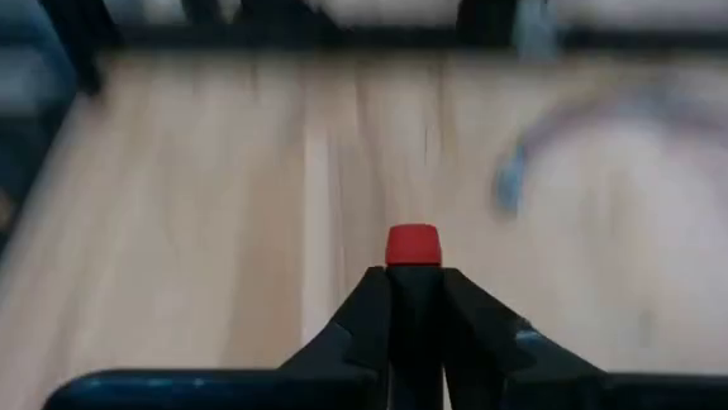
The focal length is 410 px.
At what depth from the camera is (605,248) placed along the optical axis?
0.279 metres

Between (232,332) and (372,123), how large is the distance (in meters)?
0.195

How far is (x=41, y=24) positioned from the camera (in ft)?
1.157

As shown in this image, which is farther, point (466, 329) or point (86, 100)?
point (86, 100)

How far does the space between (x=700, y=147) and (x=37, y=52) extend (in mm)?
578

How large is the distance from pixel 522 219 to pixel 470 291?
0.728ft

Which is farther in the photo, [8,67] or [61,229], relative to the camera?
[8,67]

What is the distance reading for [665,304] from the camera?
0.840ft

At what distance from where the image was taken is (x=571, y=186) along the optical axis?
0.310 m

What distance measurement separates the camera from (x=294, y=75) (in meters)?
0.374

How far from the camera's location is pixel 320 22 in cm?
38.4

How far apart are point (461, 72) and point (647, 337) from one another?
10.36 inches

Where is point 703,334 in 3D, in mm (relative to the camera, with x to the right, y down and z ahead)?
(213, 81, 245)

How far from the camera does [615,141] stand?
1.112 ft

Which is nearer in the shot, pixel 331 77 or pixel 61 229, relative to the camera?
pixel 61 229

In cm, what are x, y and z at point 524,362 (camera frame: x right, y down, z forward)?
(2.4, 2.3, 5.9)

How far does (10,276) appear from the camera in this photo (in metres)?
0.254

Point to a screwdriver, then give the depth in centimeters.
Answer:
[412,268], 9.5 centimeters
